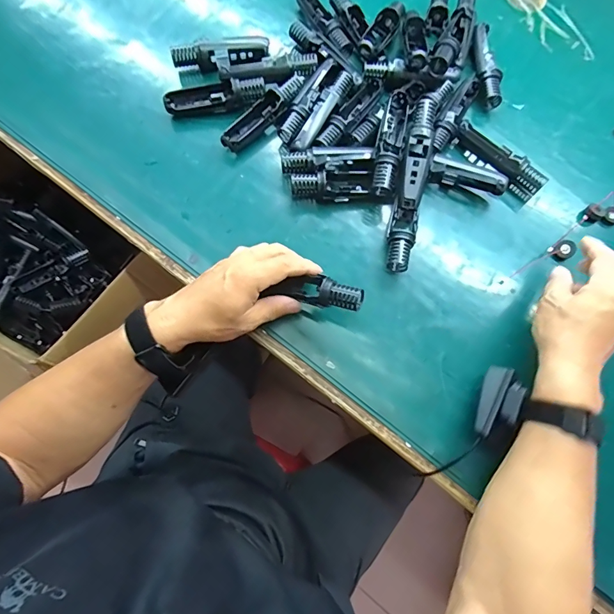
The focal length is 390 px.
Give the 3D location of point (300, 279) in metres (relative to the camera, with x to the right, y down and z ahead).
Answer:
(-0.007, -0.027, 0.401)

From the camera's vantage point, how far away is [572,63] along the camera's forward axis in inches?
20.67

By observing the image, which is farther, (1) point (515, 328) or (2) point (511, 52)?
(2) point (511, 52)

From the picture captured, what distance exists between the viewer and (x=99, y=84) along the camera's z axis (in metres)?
0.514

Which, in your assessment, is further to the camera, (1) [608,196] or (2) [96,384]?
(1) [608,196]

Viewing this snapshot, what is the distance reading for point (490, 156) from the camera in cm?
46.0

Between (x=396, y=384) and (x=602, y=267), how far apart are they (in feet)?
0.725

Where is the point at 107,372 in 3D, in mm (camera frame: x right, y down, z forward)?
(-182, 60, 362)

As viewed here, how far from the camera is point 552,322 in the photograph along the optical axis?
0.352 metres

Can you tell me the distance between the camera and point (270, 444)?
1.104m

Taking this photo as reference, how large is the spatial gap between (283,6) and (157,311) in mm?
465

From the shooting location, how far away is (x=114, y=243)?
0.702m

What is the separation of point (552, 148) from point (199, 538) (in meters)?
0.582

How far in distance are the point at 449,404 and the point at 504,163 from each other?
285 millimetres

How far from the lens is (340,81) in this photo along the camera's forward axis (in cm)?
47.7

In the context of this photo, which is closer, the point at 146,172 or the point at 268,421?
the point at 146,172

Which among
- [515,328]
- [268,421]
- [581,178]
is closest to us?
[515,328]

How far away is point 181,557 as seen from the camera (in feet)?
0.988

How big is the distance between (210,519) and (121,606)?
0.140 metres

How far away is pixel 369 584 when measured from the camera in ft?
2.079

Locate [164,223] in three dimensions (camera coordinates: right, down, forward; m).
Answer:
(-0.165, -0.096, 0.458)

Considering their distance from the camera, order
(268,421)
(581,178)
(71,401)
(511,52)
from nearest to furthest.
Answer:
(71,401) < (581,178) < (511,52) < (268,421)

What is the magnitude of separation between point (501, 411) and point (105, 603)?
1.087 feet
